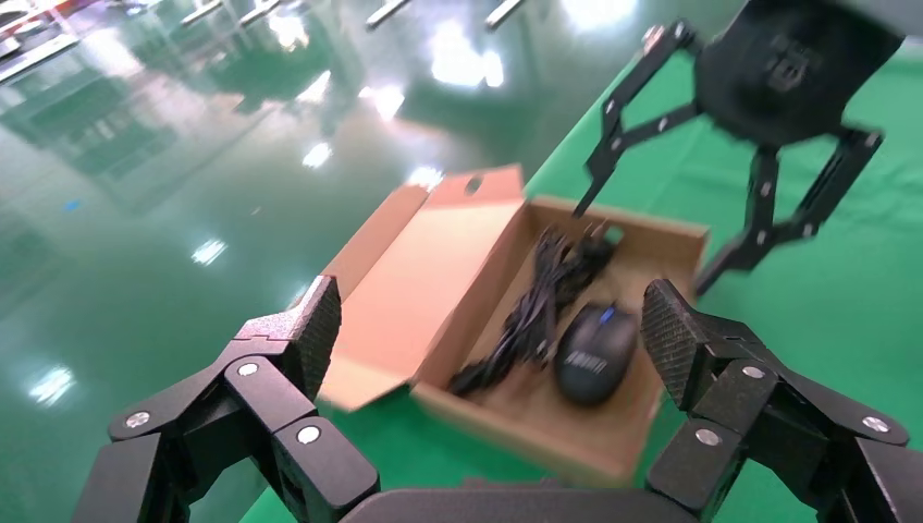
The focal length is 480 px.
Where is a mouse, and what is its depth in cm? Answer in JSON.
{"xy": [598, 342], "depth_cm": 38.1}
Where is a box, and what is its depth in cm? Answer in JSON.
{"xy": [431, 267], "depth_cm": 52.1}
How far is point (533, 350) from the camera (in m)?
0.431
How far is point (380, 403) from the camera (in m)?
0.448
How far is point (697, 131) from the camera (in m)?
0.593
